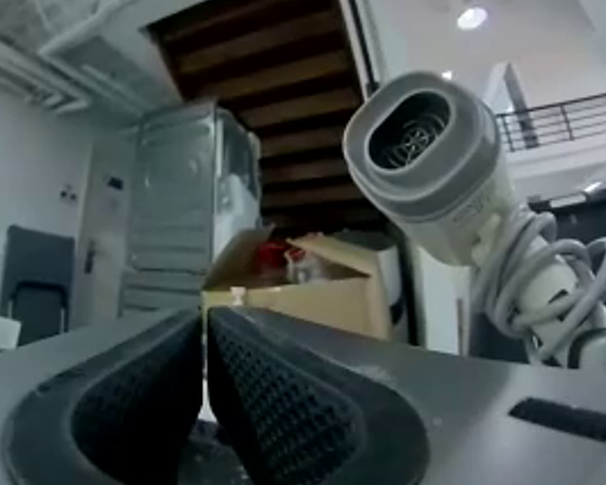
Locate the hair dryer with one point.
(424, 162)
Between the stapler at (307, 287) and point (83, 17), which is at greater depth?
Not in view.
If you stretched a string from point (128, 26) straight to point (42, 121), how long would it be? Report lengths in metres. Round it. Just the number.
1.3
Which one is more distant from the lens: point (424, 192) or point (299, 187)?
point (299, 187)
